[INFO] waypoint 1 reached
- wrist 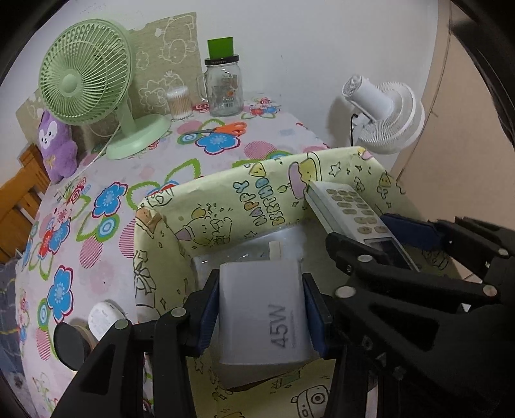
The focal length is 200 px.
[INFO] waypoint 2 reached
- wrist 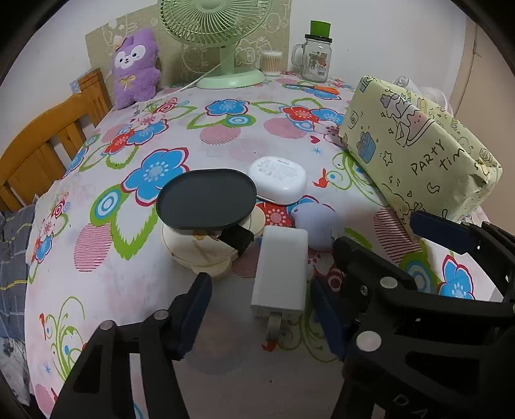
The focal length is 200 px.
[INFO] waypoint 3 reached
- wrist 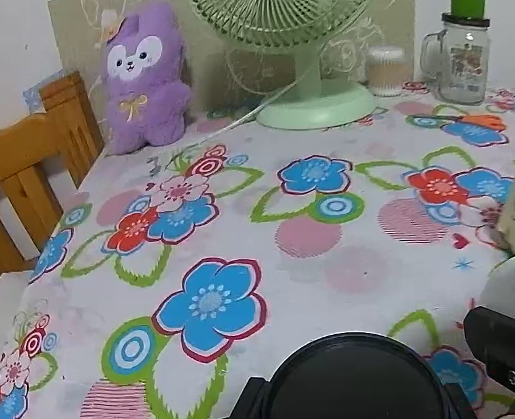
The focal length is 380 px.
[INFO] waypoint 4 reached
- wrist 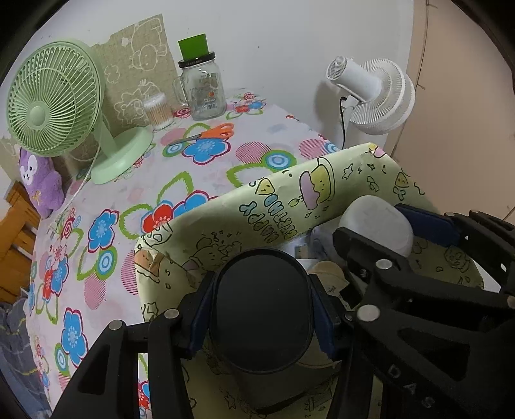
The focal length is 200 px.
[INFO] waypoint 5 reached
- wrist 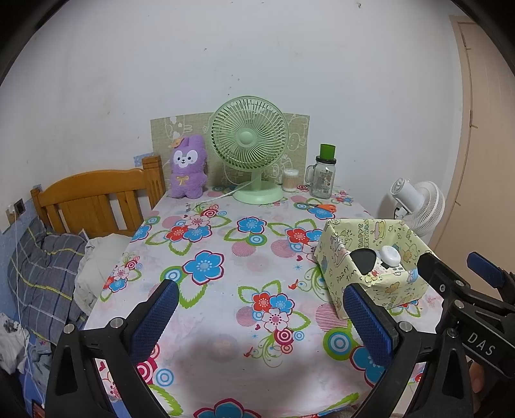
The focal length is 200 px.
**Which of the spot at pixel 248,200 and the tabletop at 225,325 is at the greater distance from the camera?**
The spot at pixel 248,200

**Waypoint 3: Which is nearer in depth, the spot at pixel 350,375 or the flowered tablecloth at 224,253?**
The spot at pixel 350,375

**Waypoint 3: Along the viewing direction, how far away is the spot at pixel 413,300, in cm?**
22.4 centimeters

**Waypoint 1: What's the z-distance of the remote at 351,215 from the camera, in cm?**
12.8 centimeters

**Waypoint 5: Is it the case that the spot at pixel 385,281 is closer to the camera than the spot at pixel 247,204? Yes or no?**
Yes

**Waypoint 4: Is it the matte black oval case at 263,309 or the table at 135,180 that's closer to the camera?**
The matte black oval case

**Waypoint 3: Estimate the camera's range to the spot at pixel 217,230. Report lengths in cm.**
33.5 centimeters

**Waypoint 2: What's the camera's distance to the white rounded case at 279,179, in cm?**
15.4 centimeters

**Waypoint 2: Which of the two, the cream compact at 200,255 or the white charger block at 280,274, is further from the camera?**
The cream compact

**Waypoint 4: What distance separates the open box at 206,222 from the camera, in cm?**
11.6 centimeters

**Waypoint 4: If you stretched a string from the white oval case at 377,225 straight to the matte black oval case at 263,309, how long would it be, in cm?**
8.1 centimeters

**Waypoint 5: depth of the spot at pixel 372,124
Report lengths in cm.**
66.1 centimeters

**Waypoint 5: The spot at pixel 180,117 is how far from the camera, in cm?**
59.2 centimeters

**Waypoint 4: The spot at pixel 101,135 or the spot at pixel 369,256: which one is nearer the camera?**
The spot at pixel 369,256

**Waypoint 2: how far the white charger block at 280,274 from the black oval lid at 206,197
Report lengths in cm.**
7.6 centimeters

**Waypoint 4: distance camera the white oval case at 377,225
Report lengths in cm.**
10.3 centimeters

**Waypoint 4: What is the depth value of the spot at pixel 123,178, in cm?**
29.4 centimeters

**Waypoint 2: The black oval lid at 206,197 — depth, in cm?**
13.5 centimeters

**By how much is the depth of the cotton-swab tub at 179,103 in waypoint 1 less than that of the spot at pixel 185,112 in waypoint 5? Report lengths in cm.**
21.7 centimeters

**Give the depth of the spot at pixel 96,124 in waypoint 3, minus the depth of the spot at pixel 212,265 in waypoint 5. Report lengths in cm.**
24.3 centimeters

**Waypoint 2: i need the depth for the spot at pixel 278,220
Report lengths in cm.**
15.7 centimeters

